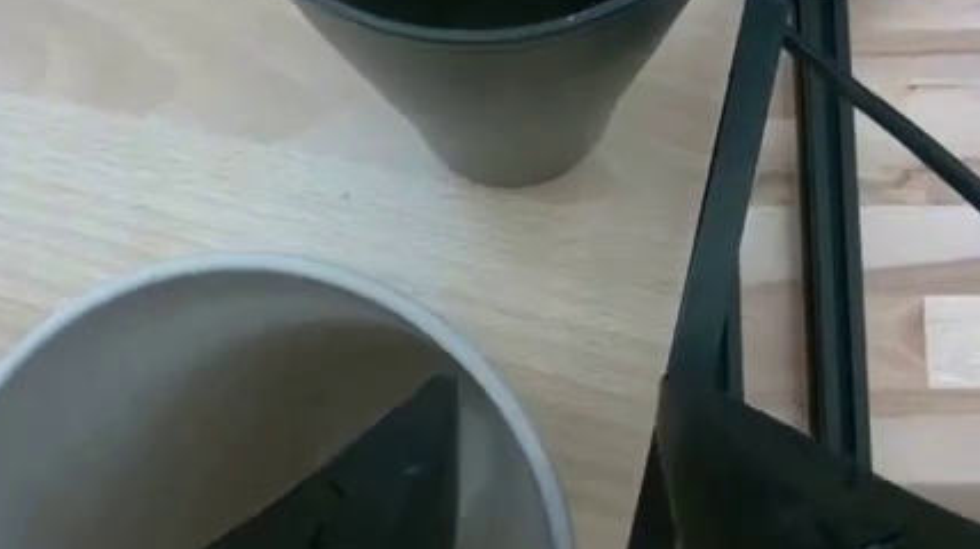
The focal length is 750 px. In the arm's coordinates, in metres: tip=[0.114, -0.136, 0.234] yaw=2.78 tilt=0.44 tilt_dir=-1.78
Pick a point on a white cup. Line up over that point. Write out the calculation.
White cup: at (198, 383)
Going straight down, the gripper lands at: (551, 367)
Offset right in the image ~ -0.064 m
Offset up in the image ~ 0.000 m
Image right, in the arm's axes = (cos(yaw), sin(yaw)) = (cos(2.78), sin(2.78)) = (-0.935, 0.354)
Image up, in the arm's axes = (-sin(yaw), cos(yaw)) = (-0.354, -0.935)
Move = offset right * image right + offset up * image up = -0.064 * (-0.935, 0.354) + 0.000 * (-0.354, -0.935) = (0.060, -0.023) m
Goal = tip + move = (0.114, -0.136) + (0.060, -0.023) = (0.174, -0.159) m
Distance to move = sqrt(0.060**2 + (-0.023)**2) = 0.064 m
Already lined up (within 0.02 m)? 0.064 >= 0.02, so no
